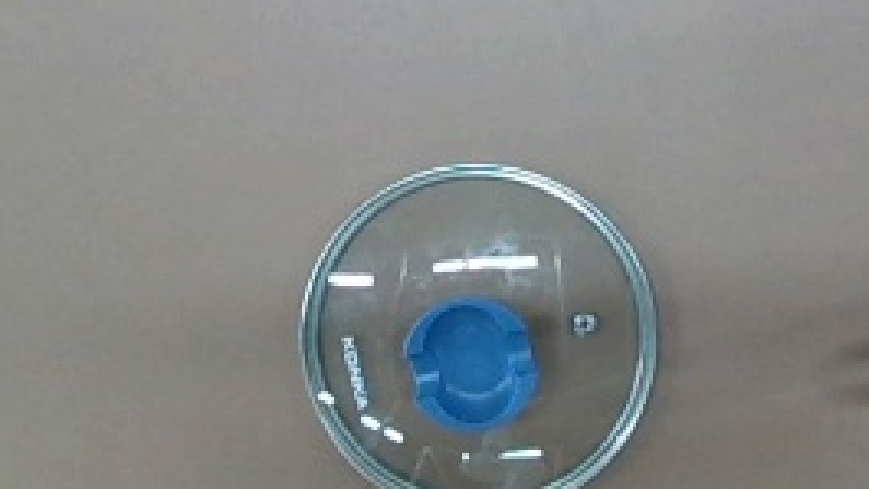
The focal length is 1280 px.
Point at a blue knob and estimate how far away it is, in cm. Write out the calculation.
Location: (470, 346)
Endpoints: (455, 299), (489, 426)
Apparent size = √((489 - 455)² + (426 - 299)²) = 131 px
Physical size ≈ 6.0 cm
Distance from the camera = focal length × physical size / apparent size = 1280 × 6.0 / 131 = 58.6 cm
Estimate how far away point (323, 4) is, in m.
0.61
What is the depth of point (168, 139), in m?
0.62
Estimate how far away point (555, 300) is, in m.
0.61
